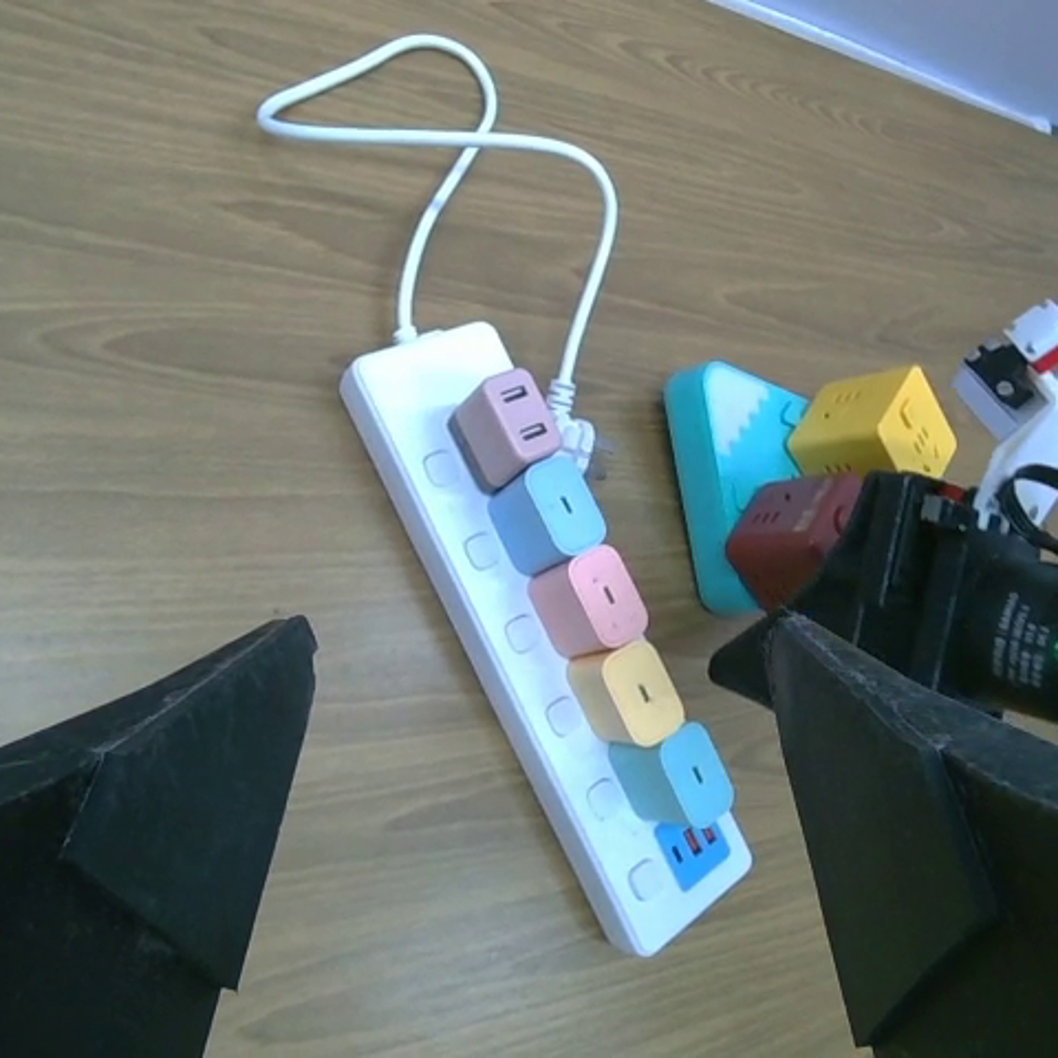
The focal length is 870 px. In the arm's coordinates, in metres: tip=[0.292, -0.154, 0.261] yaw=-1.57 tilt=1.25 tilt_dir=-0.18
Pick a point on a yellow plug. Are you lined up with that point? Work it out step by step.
Yellow plug: pixel (880, 419)
Going straight down, the gripper lands at: (281, 745)
Error right in the image ≈ 0.262 m
Error up in the image ≈ 0.164 m
Image right, in the arm's axes = (cos(yaw), sin(yaw)) = (cos(-1.57), sin(-1.57)) = (0.001, -1.000)
Image up, in the arm's axes = (-sin(yaw), cos(yaw)) = (1.000, 0.001)
Move = error right × image right + error up × image up = 0.262 × (0.001, -1.000) + 0.164 × (1.000, 0.001) = (0.164, -0.262) m
Goal = tip + move = (0.292, -0.154) + (0.164, -0.262) = (0.456, -0.416) m
Distance to move = √(0.164² + (-0.262)²) = 0.309 m
Lined up (within 0.02 m)? 0.309 ≥ 0.02, so no
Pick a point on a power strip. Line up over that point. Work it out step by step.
Power strip: pixel (404, 391)
Going straight down, the gripper lands at: (281, 745)
Error right in the image ≈ 0.032 m
Error up in the image ≈ 0.155 m
Image right, in the arm's axes = (cos(yaw), sin(yaw)) = (cos(-1.57), sin(-1.57)) = (0.001, -1.000)
Image up, in the arm's axes = (-sin(yaw), cos(yaw)) = (1.000, 0.001)
Move = error right × image right + error up × image up = 0.032 × (0.001, -1.000) + 0.155 × (1.000, 0.001) = (0.155, -0.032) m
Goal = tip + move = (0.292, -0.154) + (0.155, -0.032) = (0.447, -0.186) m
Distance to move = √(0.155² + (-0.032)²) = 0.158 m
Lined up before moving (within 0.02 m)? 0.158 ≥ 0.02, so no
